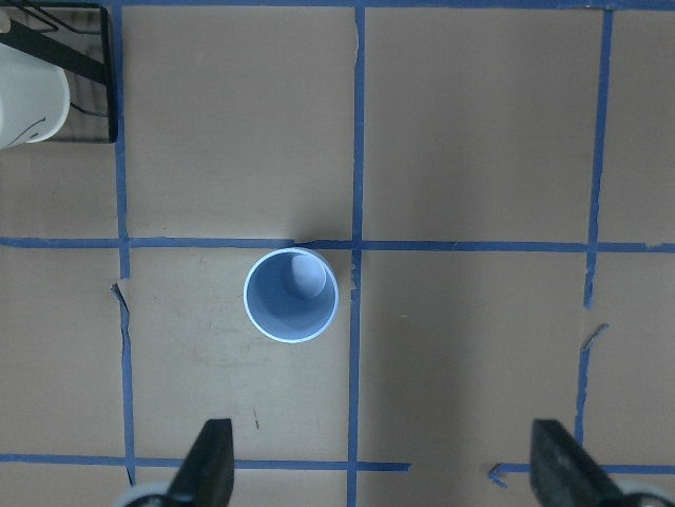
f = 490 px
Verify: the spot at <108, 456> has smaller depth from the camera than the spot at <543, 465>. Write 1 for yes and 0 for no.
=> 0
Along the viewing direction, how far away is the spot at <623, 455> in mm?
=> The spot at <623, 455> sits about 522 millimetres away.
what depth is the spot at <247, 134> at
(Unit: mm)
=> Roughly 493 millimetres from the viewpoint.
